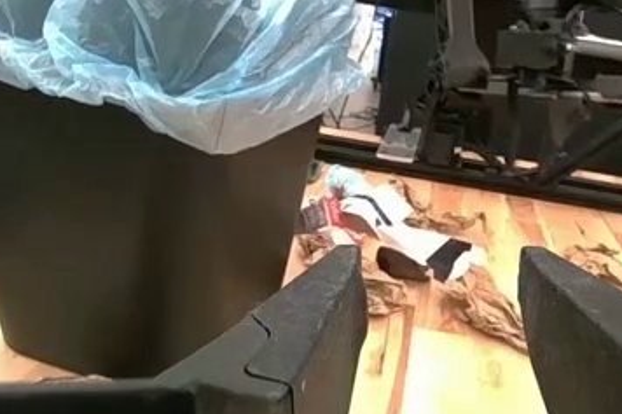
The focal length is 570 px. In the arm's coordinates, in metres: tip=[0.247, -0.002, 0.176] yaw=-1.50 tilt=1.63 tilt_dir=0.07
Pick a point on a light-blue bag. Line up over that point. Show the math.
Light-blue bag: pixel (114, 14)
Where the gripper would land: below the image
Gap right in the image ≈ -0.130 m
Gap up in the image ≈ 0.139 m
Image right, in the arm's axes = (cos(yaw), sin(yaw)) = (cos(-1.50), sin(-1.50)) = (0.071, -0.997)
Image up, in the arm's axes = (-sin(yaw), cos(yaw)) = (0.997, 0.071)
Move = gap right · image right + gap up · image up = -0.130 · (0.071, -0.997) + 0.139 · (0.997, 0.071) = (0.129, 0.139) m
Goal = tip + move = (0.247, -0.002) + (0.129, 0.139) = (0.376, 0.137) m
Length of the move = √(0.129² + 0.139²) = 0.190 m
Lined up before moving (within 0.02 m)? 0.190 ≥ 0.02, so no
